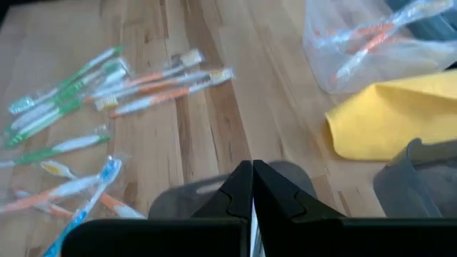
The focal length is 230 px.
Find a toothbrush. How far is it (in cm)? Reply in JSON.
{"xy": [223, 75], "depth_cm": 36.0}
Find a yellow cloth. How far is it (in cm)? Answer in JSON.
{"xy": [402, 110], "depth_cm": 30.0}
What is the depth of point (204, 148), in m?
0.302
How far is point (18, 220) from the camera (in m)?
0.265
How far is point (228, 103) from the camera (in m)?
0.335
